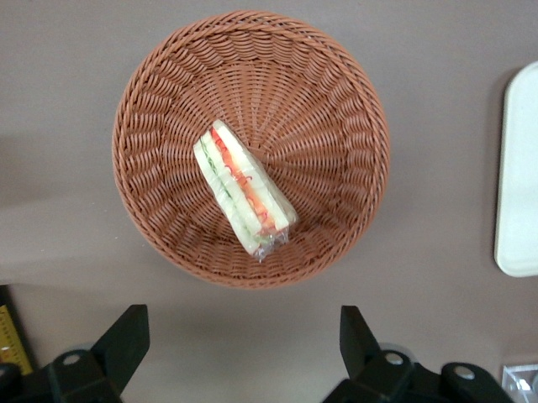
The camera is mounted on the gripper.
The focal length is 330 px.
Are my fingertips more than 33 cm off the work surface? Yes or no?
No.
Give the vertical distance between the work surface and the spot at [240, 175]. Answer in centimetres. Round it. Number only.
8
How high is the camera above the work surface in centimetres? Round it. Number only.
40
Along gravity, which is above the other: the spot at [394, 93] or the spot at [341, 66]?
spot at [341, 66]
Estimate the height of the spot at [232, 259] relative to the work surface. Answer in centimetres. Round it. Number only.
3
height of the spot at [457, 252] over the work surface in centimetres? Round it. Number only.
0
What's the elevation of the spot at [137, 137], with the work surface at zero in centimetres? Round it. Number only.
4
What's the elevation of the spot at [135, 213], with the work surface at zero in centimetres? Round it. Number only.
5
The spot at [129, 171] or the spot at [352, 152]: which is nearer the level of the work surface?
spot at [352, 152]
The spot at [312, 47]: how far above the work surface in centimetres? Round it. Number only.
5
